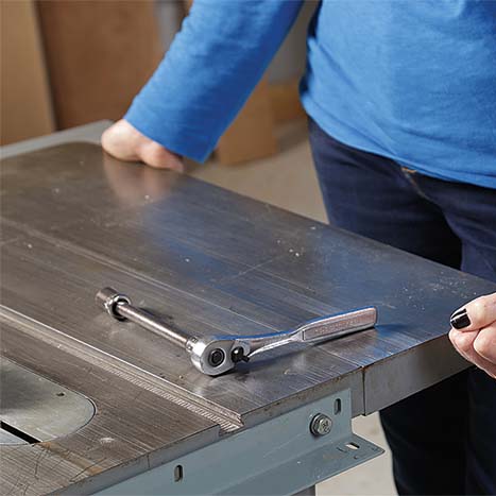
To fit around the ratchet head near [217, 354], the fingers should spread 0.1 ft.
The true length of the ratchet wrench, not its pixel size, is 0.8 ft.
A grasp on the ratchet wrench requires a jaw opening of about 0.1 ft.
